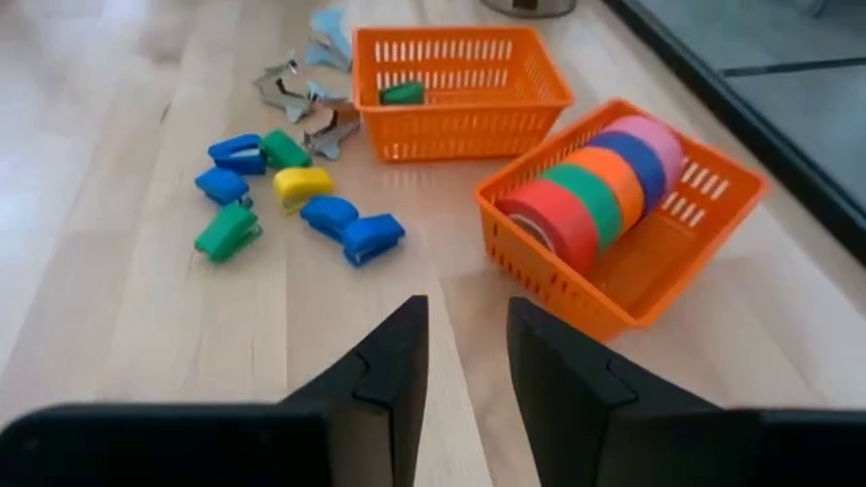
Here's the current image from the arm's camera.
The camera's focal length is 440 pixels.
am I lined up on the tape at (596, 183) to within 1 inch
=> No
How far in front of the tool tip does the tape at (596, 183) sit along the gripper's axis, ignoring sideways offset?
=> Approximately 144 millimeters
